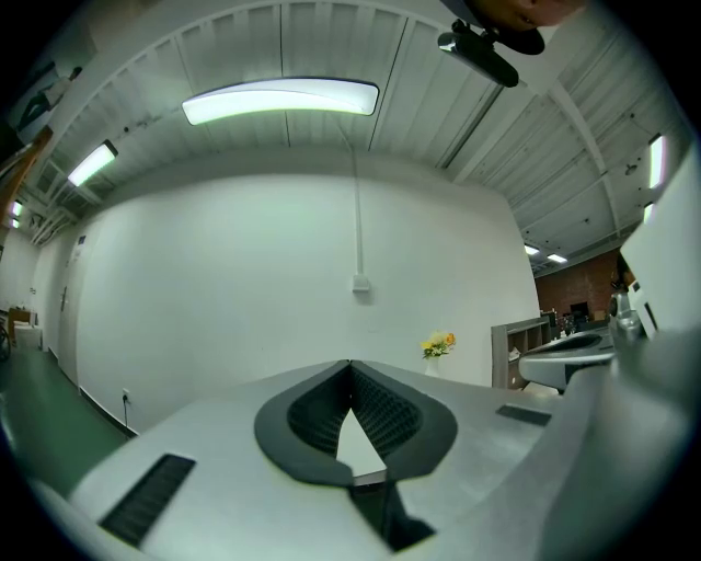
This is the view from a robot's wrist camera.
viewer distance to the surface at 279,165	1105 mm
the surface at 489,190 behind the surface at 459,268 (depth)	432 mm
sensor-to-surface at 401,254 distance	1040 mm
